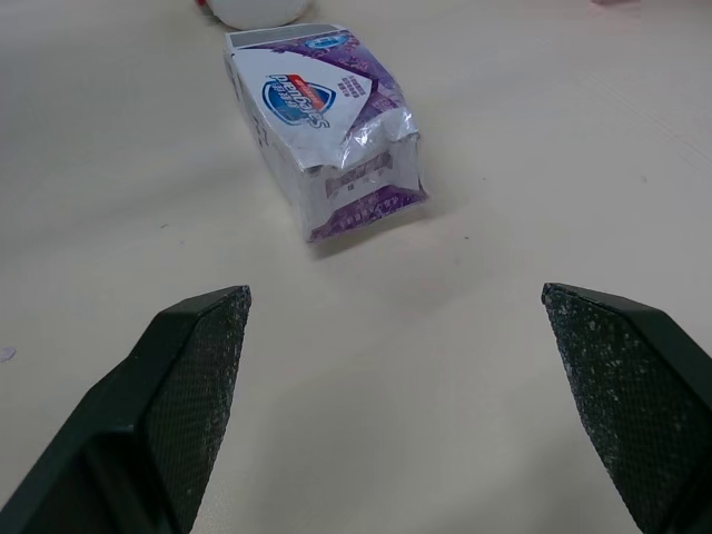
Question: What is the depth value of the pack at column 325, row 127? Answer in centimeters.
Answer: about 15.9cm

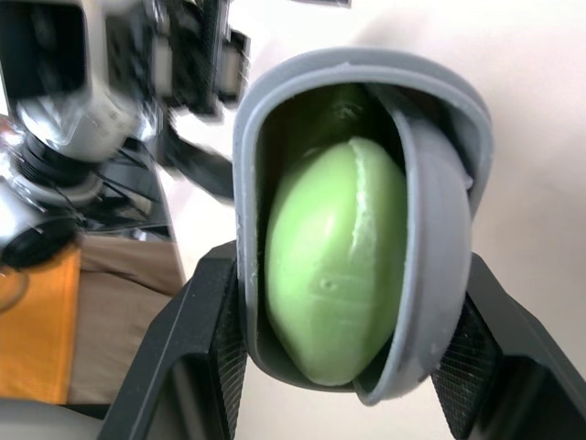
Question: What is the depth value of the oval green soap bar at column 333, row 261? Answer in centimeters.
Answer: about 5.5cm

